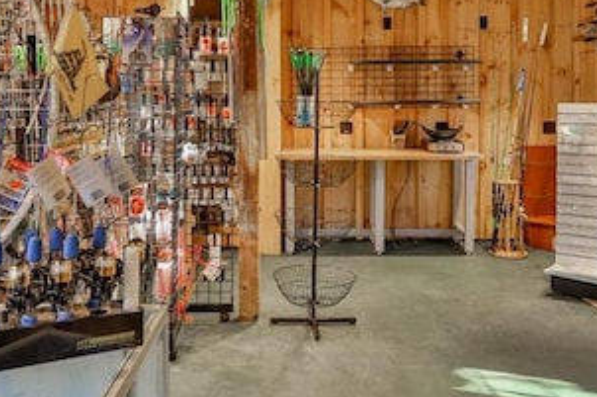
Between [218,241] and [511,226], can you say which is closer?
[218,241]

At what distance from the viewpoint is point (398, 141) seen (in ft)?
21.2

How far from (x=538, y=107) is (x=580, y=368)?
3.67 m

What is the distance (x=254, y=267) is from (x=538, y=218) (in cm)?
348

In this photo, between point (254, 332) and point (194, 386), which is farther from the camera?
point (254, 332)

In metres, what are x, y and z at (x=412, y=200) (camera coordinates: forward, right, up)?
(6.79, 1.20, 0.00)

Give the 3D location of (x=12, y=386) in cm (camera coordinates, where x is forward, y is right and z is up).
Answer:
(131, -57, -37)

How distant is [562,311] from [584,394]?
4.41ft

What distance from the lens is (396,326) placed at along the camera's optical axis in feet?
13.9

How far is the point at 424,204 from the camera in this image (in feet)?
22.3

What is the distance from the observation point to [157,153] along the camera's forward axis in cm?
383

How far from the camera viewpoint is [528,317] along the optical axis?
4445 millimetres

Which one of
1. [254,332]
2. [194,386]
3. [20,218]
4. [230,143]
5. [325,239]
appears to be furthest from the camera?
[325,239]

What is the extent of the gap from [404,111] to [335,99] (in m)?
0.74

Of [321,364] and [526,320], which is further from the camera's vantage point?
[526,320]

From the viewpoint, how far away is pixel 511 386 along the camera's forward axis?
11.2ft

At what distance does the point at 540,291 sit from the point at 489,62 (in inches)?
104

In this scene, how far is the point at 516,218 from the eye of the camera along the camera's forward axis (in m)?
6.20

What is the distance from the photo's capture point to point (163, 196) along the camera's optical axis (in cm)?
392

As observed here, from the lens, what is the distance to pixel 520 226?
6.24 meters

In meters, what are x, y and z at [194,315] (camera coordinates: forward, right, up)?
(4.45, -0.71, -0.78)

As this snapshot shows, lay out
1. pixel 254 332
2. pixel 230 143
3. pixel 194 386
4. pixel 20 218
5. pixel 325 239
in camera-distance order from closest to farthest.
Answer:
pixel 20 218, pixel 194 386, pixel 254 332, pixel 230 143, pixel 325 239

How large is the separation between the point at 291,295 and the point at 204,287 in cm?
71
